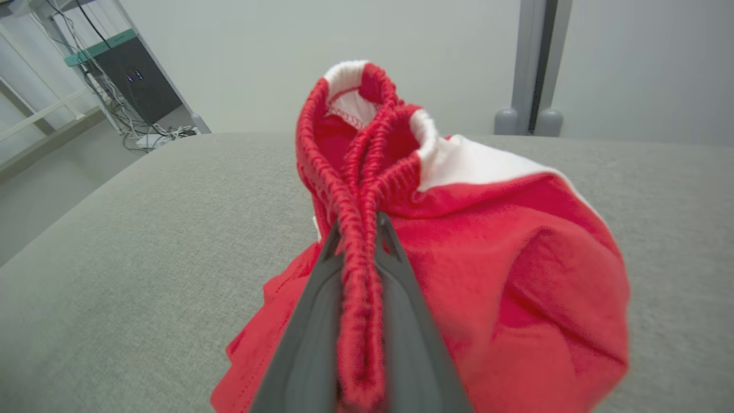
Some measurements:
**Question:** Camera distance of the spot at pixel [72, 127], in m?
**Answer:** Looks like 1.722 meters.

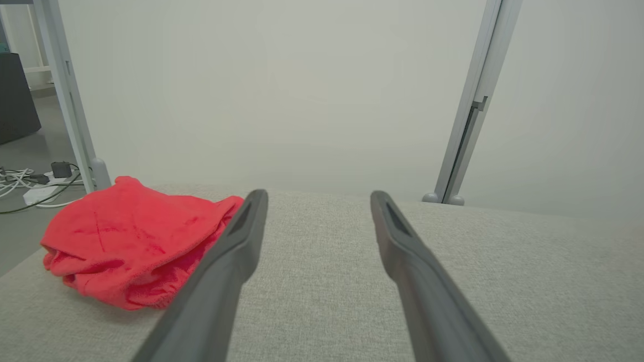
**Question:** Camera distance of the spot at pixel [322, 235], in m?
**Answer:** Looks like 0.322 meters.

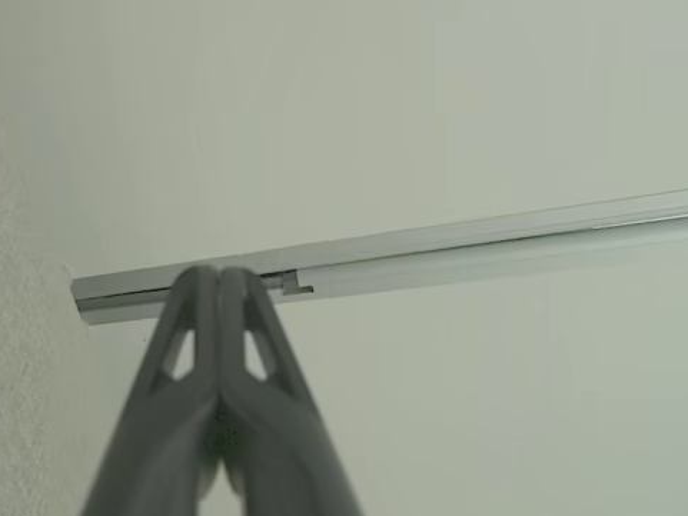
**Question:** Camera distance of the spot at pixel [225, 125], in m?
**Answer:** Looks like 0.651 meters.

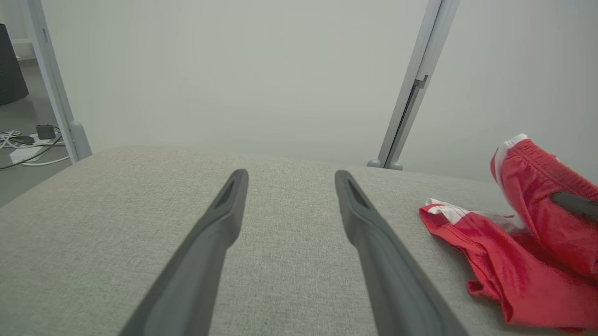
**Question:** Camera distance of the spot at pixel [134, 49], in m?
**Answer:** Looks like 0.575 meters.

